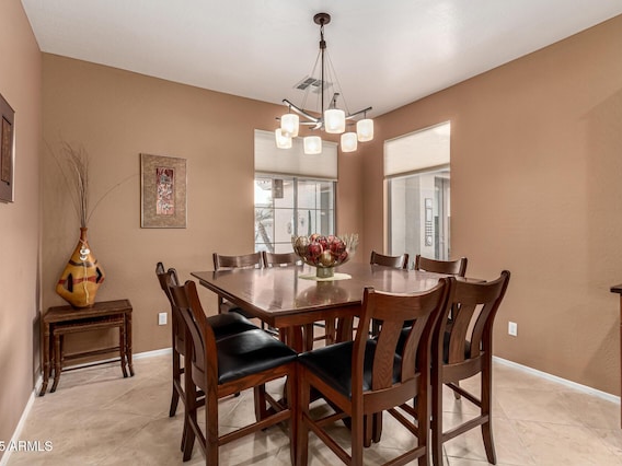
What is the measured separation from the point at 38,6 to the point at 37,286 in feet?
6.79

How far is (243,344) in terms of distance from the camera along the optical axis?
193 cm

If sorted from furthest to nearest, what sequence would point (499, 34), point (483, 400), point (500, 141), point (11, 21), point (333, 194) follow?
point (333, 194)
point (500, 141)
point (499, 34)
point (11, 21)
point (483, 400)

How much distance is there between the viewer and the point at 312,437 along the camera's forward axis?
2.11 metres

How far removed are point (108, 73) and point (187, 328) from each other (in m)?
2.80

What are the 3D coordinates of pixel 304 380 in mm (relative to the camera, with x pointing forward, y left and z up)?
(1745, 28, -724)

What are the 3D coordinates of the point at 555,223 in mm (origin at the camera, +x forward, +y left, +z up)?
(2799, -1988, 76)

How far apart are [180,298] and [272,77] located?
2.65 meters

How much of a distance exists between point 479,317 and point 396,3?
82.0 inches

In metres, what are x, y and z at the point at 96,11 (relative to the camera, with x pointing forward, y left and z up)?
(2.53, 1.48, 1.54)

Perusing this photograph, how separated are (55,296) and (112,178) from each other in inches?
44.9

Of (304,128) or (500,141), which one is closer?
(500,141)

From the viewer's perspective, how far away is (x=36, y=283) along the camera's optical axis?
2934 mm

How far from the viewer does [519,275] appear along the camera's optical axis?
305cm

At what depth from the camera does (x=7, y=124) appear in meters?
1.99

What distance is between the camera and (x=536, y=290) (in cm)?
294

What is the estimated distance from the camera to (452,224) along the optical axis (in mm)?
3666

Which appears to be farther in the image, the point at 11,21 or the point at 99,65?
the point at 99,65

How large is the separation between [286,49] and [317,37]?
317 millimetres

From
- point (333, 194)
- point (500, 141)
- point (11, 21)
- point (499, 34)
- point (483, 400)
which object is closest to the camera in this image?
point (483, 400)

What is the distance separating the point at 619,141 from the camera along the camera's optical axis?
95.5 inches

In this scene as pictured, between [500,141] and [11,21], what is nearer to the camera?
[11,21]

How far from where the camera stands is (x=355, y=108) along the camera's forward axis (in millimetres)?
4386
